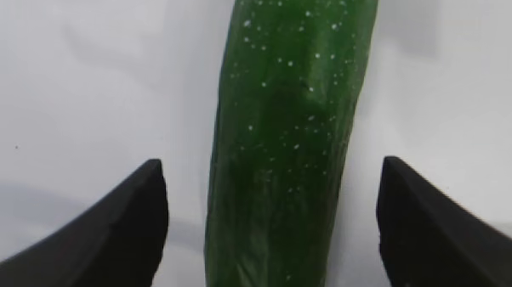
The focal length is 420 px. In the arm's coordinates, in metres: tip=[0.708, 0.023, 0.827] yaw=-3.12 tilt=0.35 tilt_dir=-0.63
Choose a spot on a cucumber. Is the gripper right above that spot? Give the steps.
Cucumber: pixel (293, 123)
Where the gripper would land: (271, 184)
Error right in the picture ≈ 0.006 m
Error up in the picture ≈ 0.019 m
Picture right, in the arm's axes = (cos(yaw), sin(yaw)) = (cos(-3.12), sin(-3.12)) = (-1.000, -0.022)
Picture up, in the arm's axes = (-sin(yaw), cos(yaw)) = (0.022, -1.000)
Move = error right × picture right + error up × picture up = 0.006 × (-1.000, -0.022) + 0.019 × (0.022, -1.000) = (-0.006, -0.019) m
Goal = tip + move = (0.708, 0.023) + (-0.006, -0.019) = (0.702, 0.004) m
Distance to move = √((-0.006)² + (-0.019)²) = 0.01992 m
Lined up (within 0.02 m)? 0.01992 < 0.02, so yes
